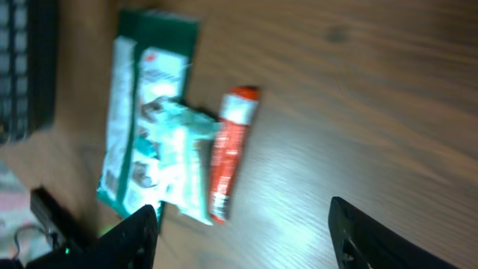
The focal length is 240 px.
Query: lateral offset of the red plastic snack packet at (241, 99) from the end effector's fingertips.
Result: 4 mm to the right
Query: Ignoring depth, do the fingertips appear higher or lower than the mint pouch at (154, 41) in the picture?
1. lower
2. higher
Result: 1
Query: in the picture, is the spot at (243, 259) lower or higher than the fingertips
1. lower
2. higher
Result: 1
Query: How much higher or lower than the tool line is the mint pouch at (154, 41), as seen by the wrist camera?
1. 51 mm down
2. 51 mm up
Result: 2
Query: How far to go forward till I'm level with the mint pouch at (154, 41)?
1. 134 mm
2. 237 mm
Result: 2
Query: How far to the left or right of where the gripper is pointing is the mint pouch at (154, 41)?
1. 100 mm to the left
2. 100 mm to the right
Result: 1
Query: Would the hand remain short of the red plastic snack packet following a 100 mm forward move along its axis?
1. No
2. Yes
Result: 2
